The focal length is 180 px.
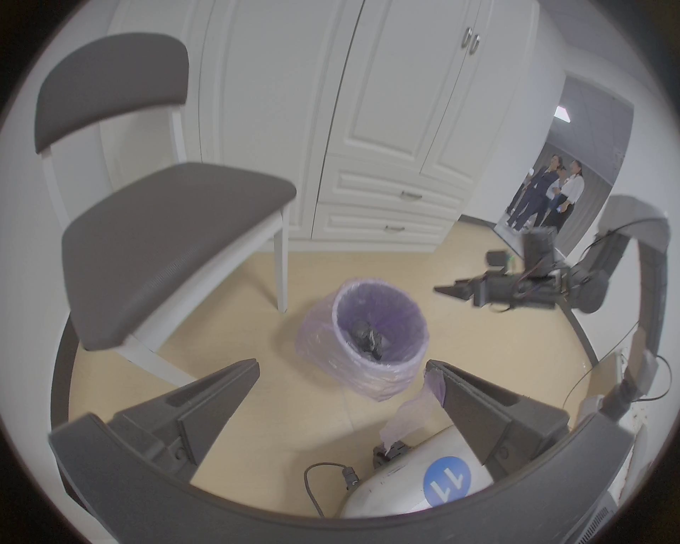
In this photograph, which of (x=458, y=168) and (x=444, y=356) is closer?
(x=444, y=356)

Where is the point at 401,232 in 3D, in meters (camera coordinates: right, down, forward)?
(0.315, -0.206, 0.901)

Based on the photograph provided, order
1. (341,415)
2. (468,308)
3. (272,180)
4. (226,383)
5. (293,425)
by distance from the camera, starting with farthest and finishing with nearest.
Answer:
(468,308), (341,415), (293,425), (272,180), (226,383)

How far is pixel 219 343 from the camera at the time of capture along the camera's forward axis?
1.580 feet

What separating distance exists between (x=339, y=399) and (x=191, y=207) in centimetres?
55.3

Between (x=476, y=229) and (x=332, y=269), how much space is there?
1.92m

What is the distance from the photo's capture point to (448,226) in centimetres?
94.7

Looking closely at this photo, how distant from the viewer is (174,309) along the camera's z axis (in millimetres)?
160

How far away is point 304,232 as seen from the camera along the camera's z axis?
75.9 centimetres

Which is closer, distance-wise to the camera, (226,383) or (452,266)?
(226,383)

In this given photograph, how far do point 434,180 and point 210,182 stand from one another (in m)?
0.82

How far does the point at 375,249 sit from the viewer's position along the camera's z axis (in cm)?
95.6

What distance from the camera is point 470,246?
137.4 cm

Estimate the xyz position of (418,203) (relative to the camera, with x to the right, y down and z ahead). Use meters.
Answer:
(0.364, -0.320, 0.779)

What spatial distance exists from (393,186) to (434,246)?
0.55 meters

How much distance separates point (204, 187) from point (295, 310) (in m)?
0.47

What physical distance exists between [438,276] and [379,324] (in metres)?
0.64

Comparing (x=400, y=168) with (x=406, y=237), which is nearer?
(x=400, y=168)

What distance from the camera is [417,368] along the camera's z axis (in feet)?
1.12

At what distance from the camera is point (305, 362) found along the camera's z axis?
0.51 meters

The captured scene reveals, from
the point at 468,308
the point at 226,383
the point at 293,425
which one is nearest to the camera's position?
the point at 226,383

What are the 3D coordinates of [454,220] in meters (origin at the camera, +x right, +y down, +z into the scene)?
(0.655, -0.300, 0.922)

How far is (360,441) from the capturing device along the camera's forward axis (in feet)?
1.25
